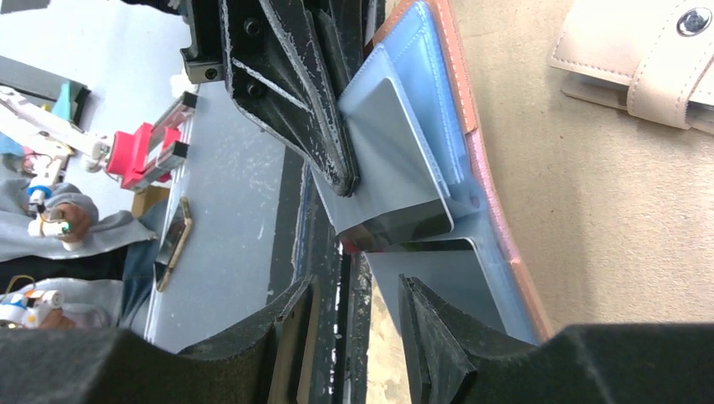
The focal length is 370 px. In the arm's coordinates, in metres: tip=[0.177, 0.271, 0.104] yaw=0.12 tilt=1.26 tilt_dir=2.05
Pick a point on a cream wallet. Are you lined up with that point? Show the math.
Cream wallet: at (633, 50)
Going straight down, the gripper lands at: (483, 308)
Error right in the picture ≈ 0.102 m
Error up in the picture ≈ 0.094 m
Picture right, in the arm's axes = (cos(yaw), sin(yaw)) = (cos(0.12), sin(0.12)) = (0.993, 0.120)
Picture up, in the arm's axes = (-sin(yaw), cos(yaw)) = (-0.120, 0.993)
Move = error right * picture right + error up * picture up = 0.102 * (0.993, 0.120) + 0.094 * (-0.120, 0.993) = (0.090, 0.106) m
New position = tip + move = (0.177, 0.271) + (0.090, 0.106) = (0.267, 0.377) m
Distance to move = sqrt(0.090^2 + 0.106^2) = 0.139 m
Lined up (within 0.02 m)? 0.139 >= 0.02, so no
